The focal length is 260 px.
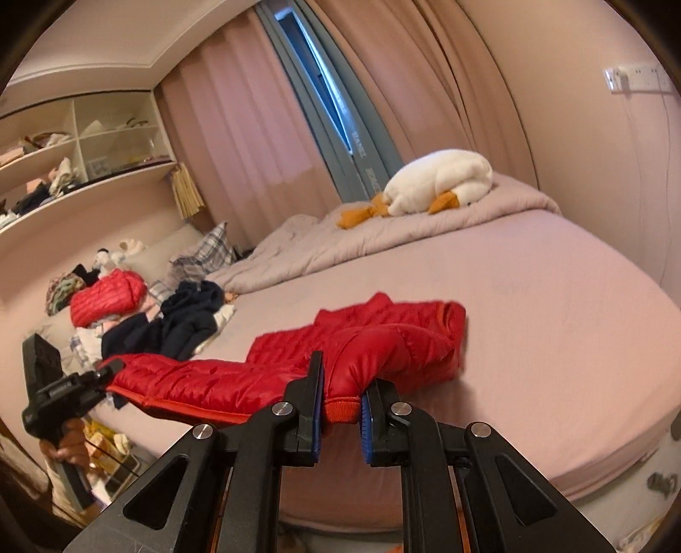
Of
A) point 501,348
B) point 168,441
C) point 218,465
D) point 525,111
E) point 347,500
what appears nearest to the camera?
point 218,465

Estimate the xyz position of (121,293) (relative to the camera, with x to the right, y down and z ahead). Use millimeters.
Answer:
(-950, 7, 852)

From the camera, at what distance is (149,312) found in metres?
0.937

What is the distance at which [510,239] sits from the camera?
0.614 m

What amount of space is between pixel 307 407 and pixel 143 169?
6.488 feet

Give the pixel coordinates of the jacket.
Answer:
(383,340)

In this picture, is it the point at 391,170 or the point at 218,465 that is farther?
the point at 391,170

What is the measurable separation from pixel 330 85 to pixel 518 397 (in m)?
1.718

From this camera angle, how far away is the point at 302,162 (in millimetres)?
1554

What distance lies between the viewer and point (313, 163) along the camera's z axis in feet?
5.003

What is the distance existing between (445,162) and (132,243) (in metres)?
1.799

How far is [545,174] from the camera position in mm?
1086

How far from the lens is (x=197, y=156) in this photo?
1.603m

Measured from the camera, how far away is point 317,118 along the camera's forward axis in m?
1.340

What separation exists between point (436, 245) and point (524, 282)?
0.391 meters

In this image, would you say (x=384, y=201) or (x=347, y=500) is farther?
(x=384, y=201)

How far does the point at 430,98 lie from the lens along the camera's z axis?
3.802ft

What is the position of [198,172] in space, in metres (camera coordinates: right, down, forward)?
(-1.092, -0.922, 1.664)
